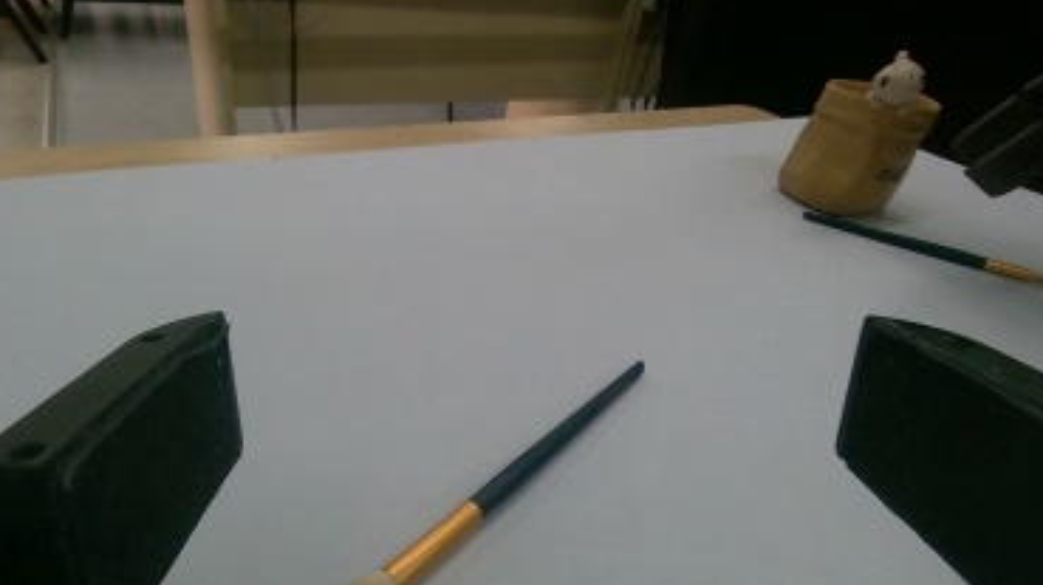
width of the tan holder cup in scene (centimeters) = 7.3
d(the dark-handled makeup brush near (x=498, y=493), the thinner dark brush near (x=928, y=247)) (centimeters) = 36.6
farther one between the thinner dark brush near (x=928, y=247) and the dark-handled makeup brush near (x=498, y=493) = thinner dark brush
